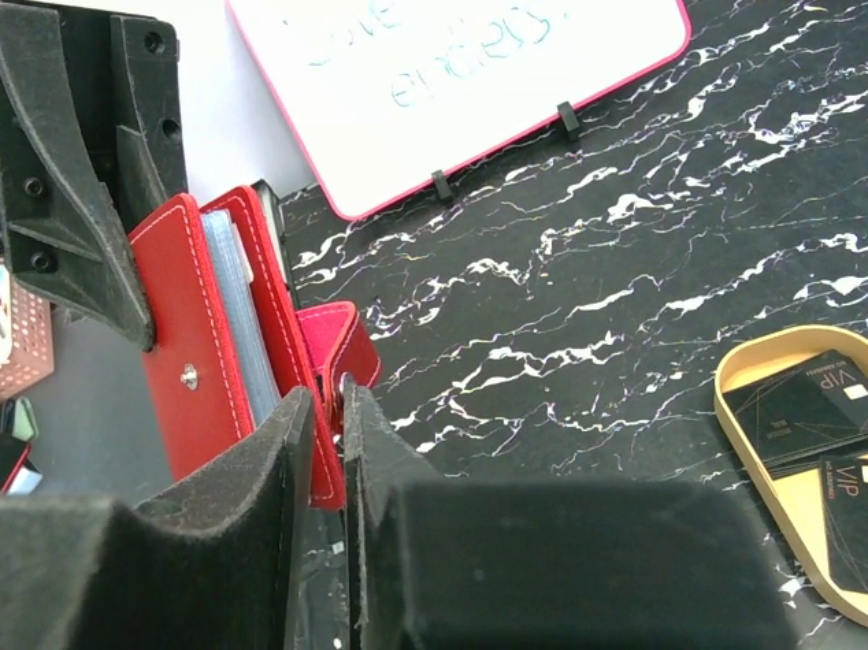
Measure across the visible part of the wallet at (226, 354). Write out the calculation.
Real size ≈ 7.9 cm
Edge pixels: (143, 364), (368, 339)
Size in pixels = √((368 − 143)² + (364 − 339)²) = 226 px
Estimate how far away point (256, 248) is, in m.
0.178
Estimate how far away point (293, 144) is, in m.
0.802
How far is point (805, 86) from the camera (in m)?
0.562
